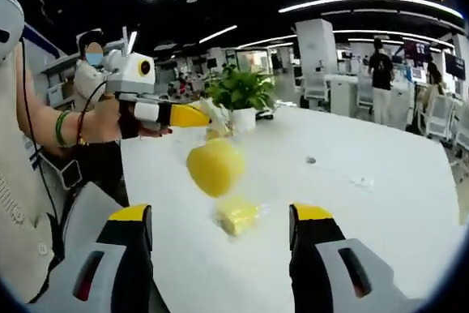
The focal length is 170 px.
Prompt: how wide would u say the rounded yellow silicone block @ (x=214, y=163) is
Use m.
Response: Approximately 0.067 meters.

